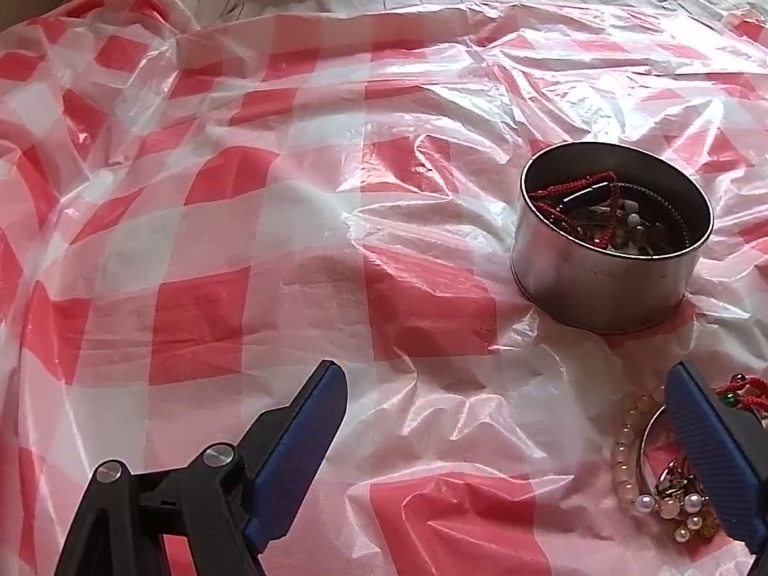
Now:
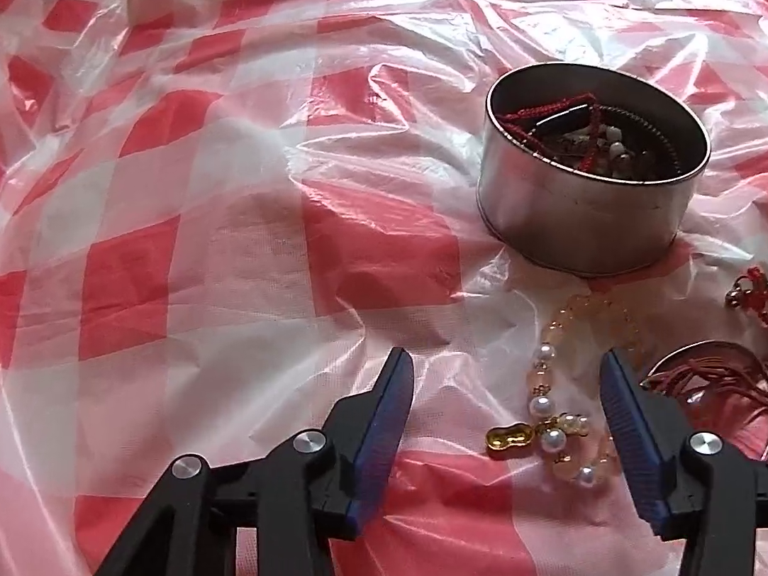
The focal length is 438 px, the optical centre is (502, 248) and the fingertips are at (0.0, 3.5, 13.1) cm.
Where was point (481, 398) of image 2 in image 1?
[512, 433]
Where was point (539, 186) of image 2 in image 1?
[563, 260]
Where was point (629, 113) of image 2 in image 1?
[644, 189]
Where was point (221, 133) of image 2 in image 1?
[284, 193]
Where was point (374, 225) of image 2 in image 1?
[425, 287]
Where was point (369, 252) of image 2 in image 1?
[421, 310]
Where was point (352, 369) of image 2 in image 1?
[405, 406]
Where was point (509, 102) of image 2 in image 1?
[540, 180]
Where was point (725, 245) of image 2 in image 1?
[726, 306]
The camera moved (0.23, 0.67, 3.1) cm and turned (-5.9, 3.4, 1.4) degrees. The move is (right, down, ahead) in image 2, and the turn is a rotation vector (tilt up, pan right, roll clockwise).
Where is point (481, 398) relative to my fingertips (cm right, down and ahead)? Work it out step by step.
In image 1: (512, 433)
Lens distortion: too large to triangulate
Estimated depth ≈ 12.9 cm
Right of the camera ≈ -0.7 cm
Down from the camera ≈ 4.6 cm
Offset = (right, down, depth) - fingertips = (-0.7, 4.6, 12.9) - (0.0, 3.5, 13.1) = (-0.7, 1.1, -0.2) cm
Would the fingertips close on that exact spot? maybe
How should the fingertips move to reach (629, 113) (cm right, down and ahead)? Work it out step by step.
In image 1: (644, 189)
Lens distortion: too large to triangulate
Estimated depth ≈ 19.1 cm
Right of the camera ≈ 5.9 cm
Down from the camera ≈ -6.2 cm
Offset = (right, down, depth) - fingertips = (5.9, -6.2, 19.1) - (0.0, 3.5, 13.1) = (5.9, -9.7, 6.0) cm
Would the fingertips close on that exact spot? no
